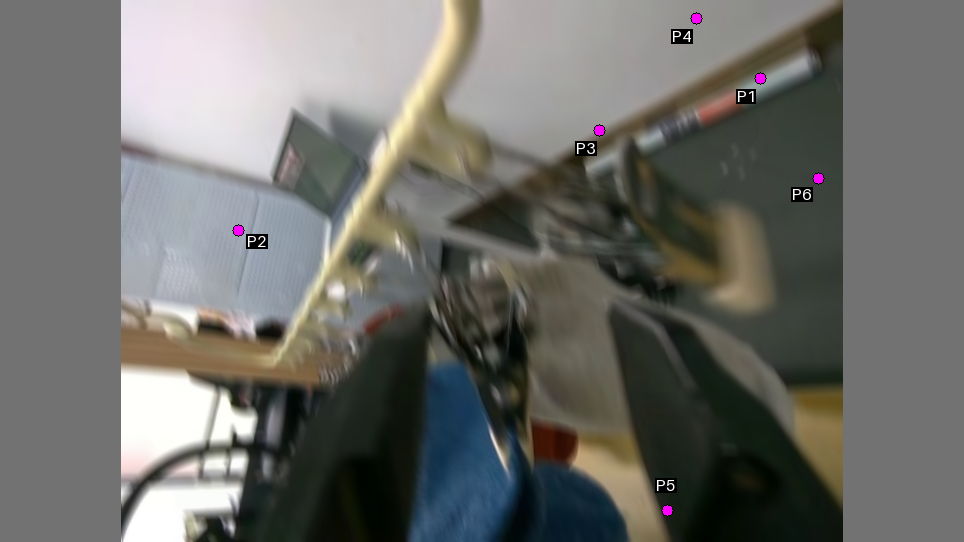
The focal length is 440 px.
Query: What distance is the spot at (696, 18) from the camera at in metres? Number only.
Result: 0.874
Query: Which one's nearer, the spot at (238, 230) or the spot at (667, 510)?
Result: spot at (667, 510)
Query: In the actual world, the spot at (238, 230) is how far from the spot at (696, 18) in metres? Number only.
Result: 1.451
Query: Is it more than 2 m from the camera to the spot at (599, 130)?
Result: No
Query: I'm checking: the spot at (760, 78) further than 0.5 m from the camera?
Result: Yes
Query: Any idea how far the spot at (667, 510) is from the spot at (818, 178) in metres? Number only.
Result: 1.026
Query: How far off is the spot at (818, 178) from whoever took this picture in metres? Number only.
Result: 0.854
